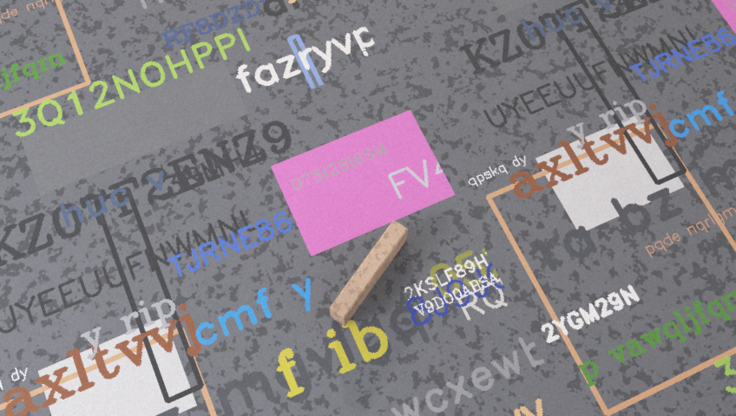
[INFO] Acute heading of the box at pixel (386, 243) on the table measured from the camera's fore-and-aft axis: 34°
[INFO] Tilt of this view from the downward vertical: 21°
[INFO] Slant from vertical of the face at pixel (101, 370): 90°
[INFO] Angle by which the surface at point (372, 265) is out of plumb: 89°
